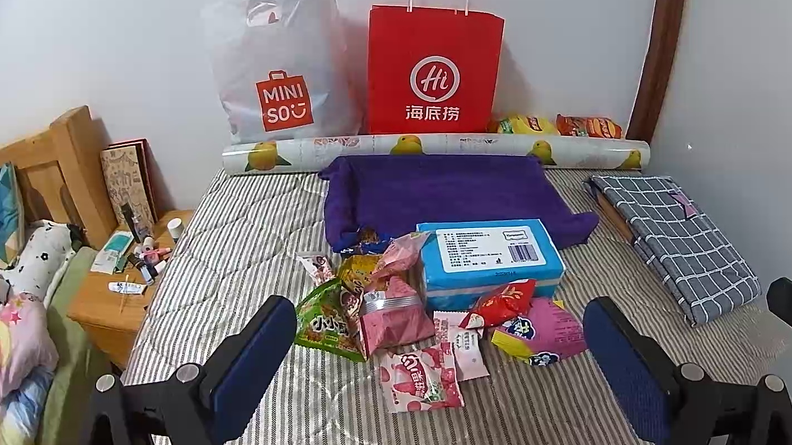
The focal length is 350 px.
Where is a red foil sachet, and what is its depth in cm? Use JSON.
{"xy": [503, 302], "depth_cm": 30.5}
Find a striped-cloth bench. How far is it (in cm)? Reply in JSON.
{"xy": [346, 444], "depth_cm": 23.1}
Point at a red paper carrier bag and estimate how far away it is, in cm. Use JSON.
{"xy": [436, 70], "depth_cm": 55.5}
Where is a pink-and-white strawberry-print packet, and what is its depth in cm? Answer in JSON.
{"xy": [422, 380], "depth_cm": 28.0}
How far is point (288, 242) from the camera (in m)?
0.431
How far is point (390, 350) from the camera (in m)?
0.314
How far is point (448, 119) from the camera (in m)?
0.615
